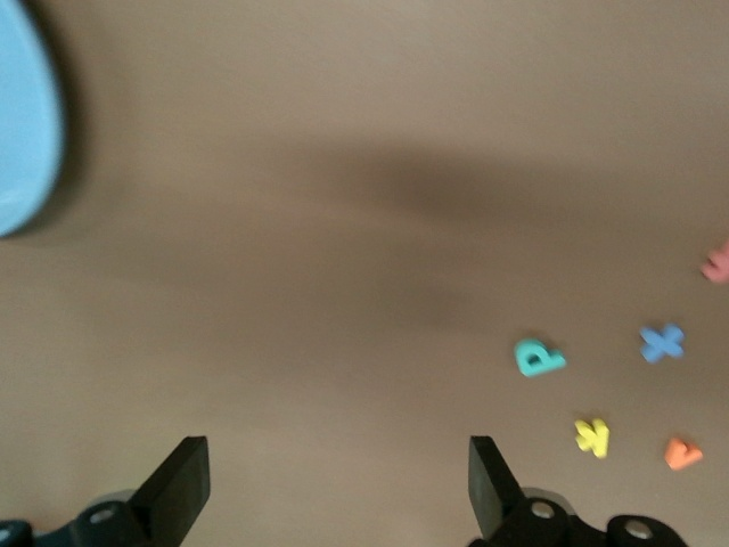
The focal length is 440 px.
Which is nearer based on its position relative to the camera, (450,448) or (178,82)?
(178,82)

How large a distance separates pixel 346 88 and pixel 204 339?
0.206 m

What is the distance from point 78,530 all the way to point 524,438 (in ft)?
1.074

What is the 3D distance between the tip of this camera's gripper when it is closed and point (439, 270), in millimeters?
158

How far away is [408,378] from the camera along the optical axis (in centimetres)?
33.5

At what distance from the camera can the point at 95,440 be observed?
385 mm

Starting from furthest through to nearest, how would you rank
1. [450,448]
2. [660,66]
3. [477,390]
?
[450,448]
[477,390]
[660,66]

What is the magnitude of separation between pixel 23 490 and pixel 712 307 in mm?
599

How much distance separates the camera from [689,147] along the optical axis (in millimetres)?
251

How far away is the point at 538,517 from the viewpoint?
0.101 metres

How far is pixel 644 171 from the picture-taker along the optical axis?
0.259 metres

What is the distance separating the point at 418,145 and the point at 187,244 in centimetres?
16.6

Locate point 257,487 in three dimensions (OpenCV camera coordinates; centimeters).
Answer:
(-9.9, 18.8, 39.6)

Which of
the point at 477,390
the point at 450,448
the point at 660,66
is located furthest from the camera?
the point at 450,448

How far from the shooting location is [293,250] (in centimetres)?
29.5

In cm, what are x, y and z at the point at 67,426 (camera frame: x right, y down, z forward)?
(-26.1, 12.9, 38.0)

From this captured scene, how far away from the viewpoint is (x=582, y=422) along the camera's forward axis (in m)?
0.341

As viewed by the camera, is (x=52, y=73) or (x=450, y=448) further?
(x=450, y=448)

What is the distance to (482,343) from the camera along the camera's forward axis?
317 mm

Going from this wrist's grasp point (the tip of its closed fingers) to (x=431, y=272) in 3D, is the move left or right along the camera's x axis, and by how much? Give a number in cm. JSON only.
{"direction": "right", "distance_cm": 5.2}

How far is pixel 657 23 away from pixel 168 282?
0.331m

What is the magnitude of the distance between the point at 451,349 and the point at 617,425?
0.151 meters

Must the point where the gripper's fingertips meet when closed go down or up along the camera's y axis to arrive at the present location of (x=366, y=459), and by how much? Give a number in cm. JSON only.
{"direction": "down", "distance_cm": 9.2}

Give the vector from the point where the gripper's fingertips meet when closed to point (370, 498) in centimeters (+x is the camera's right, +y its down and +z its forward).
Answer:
(1.3, 13.6, 23.1)

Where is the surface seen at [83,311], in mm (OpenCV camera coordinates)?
(-212, 25, 327)

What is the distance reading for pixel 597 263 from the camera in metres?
0.286
